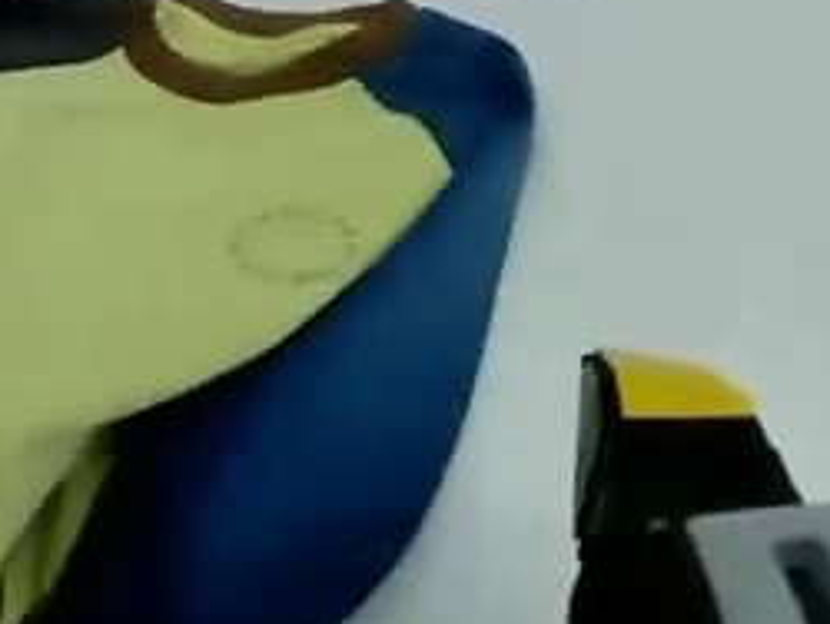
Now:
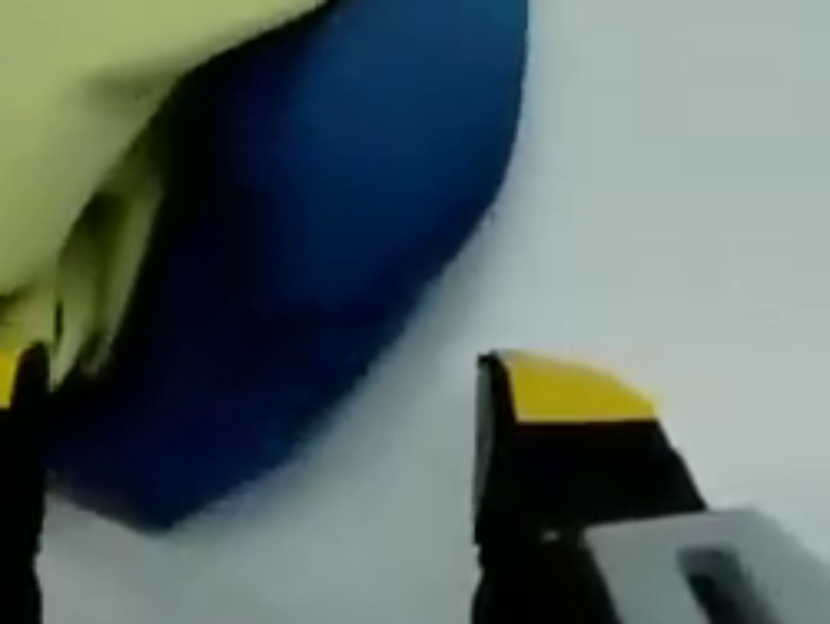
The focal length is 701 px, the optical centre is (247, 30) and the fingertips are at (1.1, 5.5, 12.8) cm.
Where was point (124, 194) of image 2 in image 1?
[69, 480]
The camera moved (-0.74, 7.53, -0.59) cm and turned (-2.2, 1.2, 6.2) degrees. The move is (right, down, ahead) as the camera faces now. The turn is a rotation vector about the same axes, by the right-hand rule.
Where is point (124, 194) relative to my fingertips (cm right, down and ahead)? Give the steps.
Same point in image 1: (69, 480)
Lens distortion: too large to triangulate
Estimated depth ~ 15.3 cm
Right of the camera ~ -2.8 cm
Down from the camera ~ 3.7 cm
Offset = (right, down, depth) - fingertips = (-2.8, 3.7, 15.3) - (1.1, 5.5, 12.8) = (-3.9, -1.8, 2.5) cm
Between the fingers? no
